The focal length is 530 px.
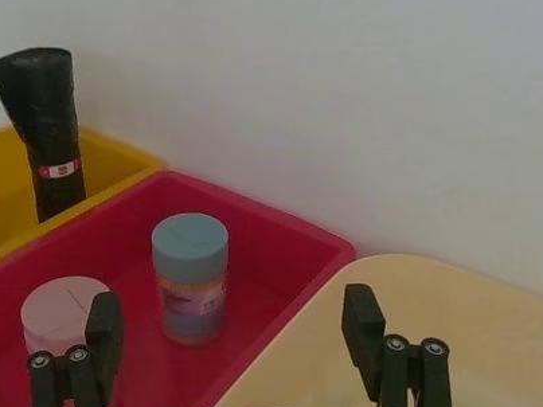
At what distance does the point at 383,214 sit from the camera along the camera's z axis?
14.09 inches

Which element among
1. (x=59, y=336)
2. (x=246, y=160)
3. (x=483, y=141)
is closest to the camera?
(x=59, y=336)

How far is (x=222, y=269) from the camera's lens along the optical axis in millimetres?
334

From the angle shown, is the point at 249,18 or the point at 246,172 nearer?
the point at 249,18

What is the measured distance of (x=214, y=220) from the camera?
1.136 feet

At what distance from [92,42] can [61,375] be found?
35.9cm

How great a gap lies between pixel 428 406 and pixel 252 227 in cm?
25.7

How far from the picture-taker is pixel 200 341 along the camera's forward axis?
1.165 ft

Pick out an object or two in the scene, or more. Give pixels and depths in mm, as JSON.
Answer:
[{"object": "red bin", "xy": [284, 247], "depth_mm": 379}]

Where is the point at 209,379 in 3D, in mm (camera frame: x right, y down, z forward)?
(-40, 112, 338)

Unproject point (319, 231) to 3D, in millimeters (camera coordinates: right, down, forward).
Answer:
(32, 19, 370)

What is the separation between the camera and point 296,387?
30.6 centimetres

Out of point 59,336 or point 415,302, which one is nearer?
point 59,336

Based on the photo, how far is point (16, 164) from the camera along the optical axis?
1.607 feet

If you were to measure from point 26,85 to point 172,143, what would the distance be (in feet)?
0.41

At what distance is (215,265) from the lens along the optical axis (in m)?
0.33

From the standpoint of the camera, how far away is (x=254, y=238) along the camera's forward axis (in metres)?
0.39

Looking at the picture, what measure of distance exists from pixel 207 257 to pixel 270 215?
0.08m
